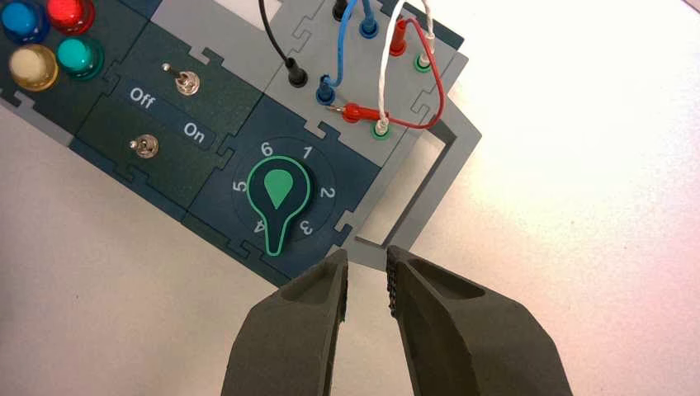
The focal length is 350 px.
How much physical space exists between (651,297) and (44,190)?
1.939 ft

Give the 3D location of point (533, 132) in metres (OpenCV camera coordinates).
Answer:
(0.179, -0.062, 0.338)

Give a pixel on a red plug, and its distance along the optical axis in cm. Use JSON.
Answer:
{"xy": [356, 110], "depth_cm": 24.0}

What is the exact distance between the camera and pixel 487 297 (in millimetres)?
88

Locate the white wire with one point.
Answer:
[381,80]

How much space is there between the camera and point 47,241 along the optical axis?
336 mm

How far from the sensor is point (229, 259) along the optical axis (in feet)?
1.09

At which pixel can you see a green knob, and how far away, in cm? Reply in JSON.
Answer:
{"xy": [278, 188], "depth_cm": 22.7}

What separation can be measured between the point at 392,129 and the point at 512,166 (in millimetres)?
157

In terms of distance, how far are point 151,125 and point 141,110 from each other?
14mm

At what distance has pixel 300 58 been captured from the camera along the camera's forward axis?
25.1 cm

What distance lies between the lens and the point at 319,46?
251 millimetres

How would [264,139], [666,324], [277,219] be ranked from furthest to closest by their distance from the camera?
[666,324], [264,139], [277,219]

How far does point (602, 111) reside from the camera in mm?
338

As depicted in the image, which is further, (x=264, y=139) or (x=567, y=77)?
(x=567, y=77)

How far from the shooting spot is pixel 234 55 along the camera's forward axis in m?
0.25

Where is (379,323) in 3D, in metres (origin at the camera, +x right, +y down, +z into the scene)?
(0.029, 0.120, 0.328)

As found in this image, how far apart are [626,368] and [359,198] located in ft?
1.03

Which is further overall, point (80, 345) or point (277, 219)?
point (80, 345)

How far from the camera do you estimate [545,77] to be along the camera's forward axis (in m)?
0.34
